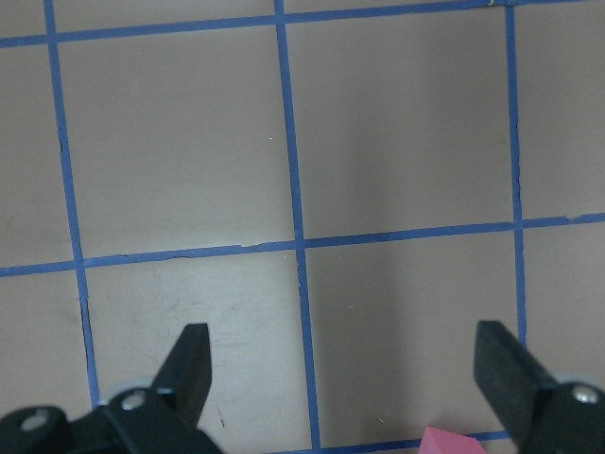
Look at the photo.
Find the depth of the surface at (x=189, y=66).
46.6cm.
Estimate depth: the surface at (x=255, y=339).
49.0cm.
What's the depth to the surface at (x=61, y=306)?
48.3cm.
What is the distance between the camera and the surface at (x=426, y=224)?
48.4cm.
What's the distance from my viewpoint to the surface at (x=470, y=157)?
47.9cm.
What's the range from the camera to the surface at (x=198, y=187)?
47.6cm.
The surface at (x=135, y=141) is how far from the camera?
47.1cm.
